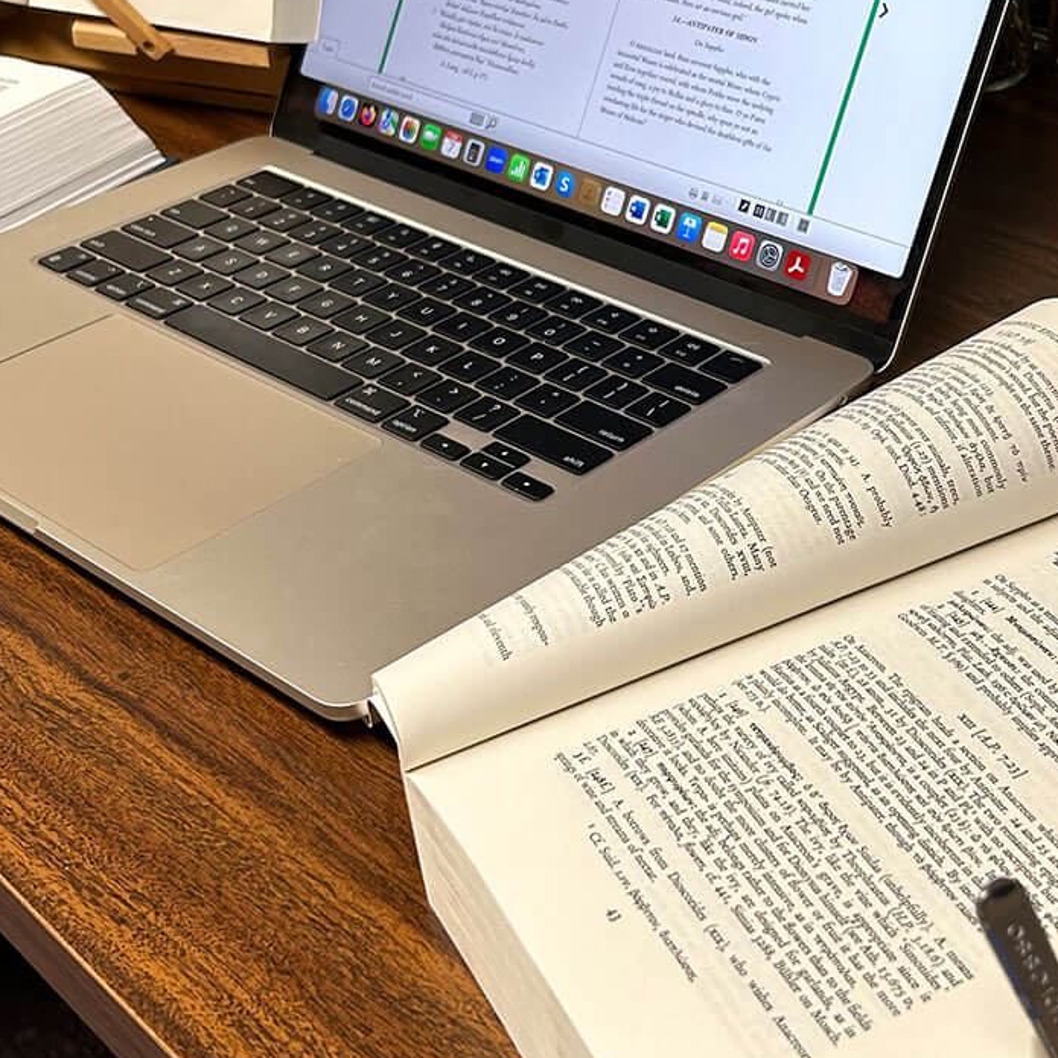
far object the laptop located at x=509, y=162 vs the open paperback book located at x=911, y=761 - the laptop
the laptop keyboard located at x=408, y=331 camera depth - 912 mm
